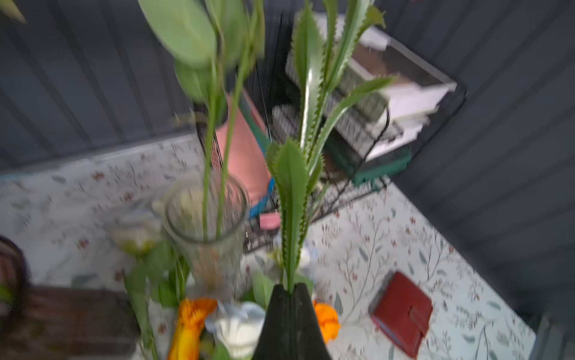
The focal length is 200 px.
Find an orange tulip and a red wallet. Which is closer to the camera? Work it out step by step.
Orange tulip: at (326, 314), depth ≈ 28.7 cm
Red wallet: at (402, 313), depth ≈ 33.7 cm
Comparison: 28.7 < 33.7
Closer: orange tulip
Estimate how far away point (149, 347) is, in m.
0.251
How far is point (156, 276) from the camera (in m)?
0.293
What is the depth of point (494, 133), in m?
0.379
